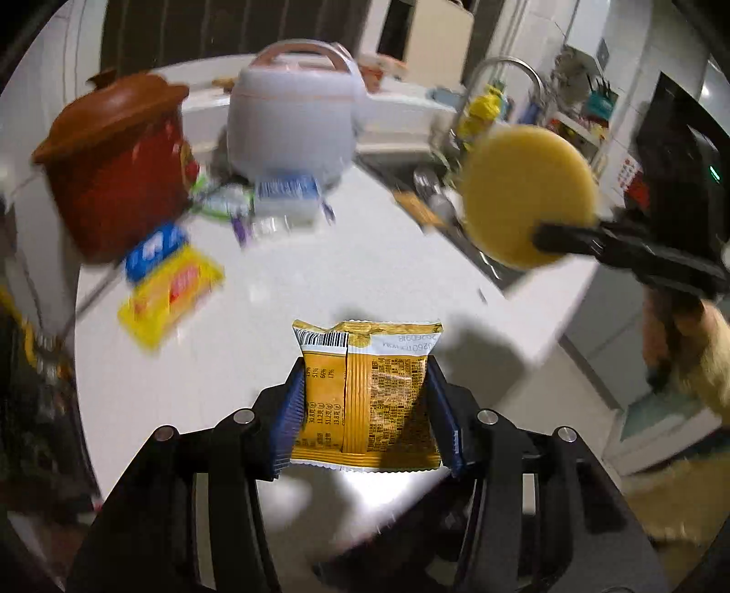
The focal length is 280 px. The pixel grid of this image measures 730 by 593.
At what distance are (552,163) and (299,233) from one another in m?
0.304

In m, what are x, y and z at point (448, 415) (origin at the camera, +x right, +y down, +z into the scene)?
(0.026, 0.037, 0.082)

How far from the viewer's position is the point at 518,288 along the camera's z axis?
0.383 meters

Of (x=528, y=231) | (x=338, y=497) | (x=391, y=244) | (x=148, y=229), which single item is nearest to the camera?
(x=528, y=231)

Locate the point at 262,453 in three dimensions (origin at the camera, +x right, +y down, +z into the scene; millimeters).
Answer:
(-29, 42, 65)

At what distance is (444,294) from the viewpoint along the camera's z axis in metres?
0.343

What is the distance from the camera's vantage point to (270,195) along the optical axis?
12.69 inches

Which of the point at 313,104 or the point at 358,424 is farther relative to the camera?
the point at 313,104

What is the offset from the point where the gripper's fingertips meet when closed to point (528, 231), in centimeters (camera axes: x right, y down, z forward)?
(9.5, -7.5, 1.1)

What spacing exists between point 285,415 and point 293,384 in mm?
16

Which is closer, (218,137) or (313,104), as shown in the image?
(313,104)

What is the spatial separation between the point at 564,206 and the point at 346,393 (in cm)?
15.2

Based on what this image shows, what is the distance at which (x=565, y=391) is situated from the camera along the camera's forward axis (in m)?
1.192

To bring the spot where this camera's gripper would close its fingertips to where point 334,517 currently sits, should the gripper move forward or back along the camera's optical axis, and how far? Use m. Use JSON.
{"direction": "forward", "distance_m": 0.034}

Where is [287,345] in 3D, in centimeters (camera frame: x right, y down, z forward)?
(-7.3, 4.3, 25.0)

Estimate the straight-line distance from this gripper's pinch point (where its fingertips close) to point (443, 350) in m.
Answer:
0.176

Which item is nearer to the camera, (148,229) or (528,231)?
(528,231)

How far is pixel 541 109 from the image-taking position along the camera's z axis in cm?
84.5

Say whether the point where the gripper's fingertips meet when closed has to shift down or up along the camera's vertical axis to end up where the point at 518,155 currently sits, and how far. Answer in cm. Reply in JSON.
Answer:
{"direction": "up", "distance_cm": 11.6}

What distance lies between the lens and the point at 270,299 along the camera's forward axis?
0.913 ft

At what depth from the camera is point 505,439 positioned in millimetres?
66

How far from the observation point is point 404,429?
4.05 inches

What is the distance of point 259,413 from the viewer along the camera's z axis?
0.267 feet

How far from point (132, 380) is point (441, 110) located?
921mm

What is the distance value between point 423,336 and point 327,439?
0.199ft

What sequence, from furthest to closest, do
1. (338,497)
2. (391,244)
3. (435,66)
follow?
(435,66)
(391,244)
(338,497)

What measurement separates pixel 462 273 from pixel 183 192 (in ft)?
1.309
